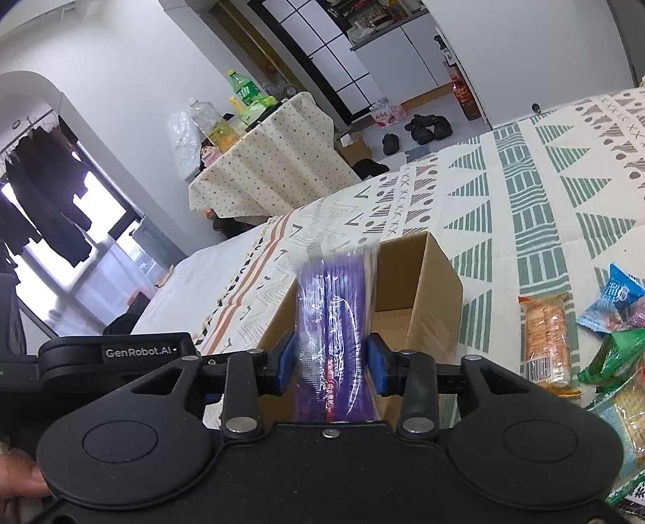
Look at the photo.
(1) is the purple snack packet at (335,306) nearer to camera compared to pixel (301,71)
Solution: yes
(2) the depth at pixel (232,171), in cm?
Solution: Approximately 84.1 cm.
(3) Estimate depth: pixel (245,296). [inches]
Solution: It's roughly 24.3 in from the lens.
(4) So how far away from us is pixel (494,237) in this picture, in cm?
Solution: It's roughly 31.4 cm from the lens.
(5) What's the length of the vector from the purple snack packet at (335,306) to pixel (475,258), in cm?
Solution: They're about 24.2 cm apart.
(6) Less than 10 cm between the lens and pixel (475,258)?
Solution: no
